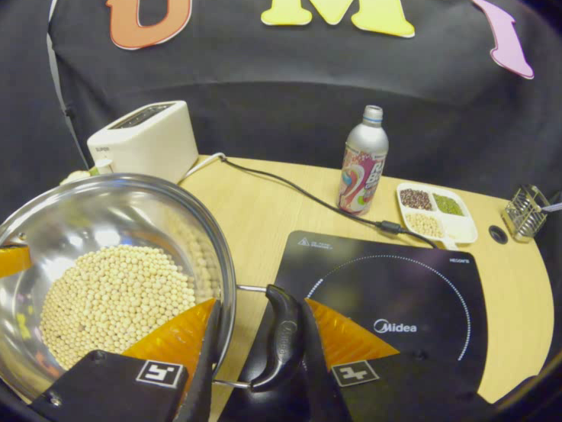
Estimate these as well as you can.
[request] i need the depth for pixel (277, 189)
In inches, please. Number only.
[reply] 19.0
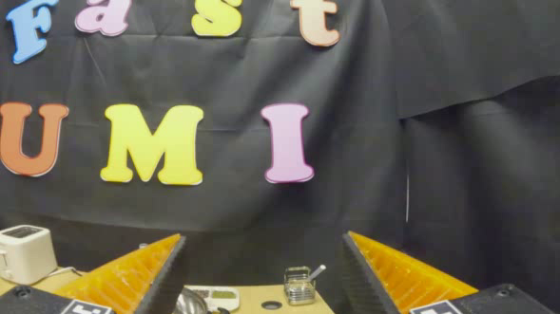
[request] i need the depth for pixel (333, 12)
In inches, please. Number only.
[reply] 45.3
